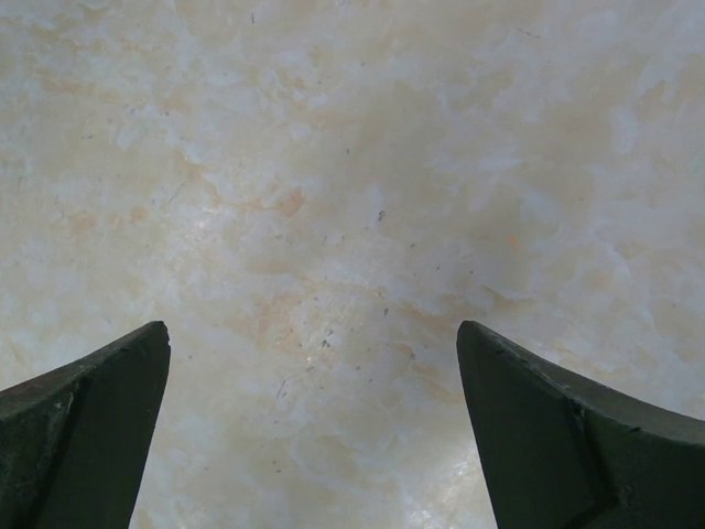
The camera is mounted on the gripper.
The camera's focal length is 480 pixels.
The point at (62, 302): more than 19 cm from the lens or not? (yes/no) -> Yes.
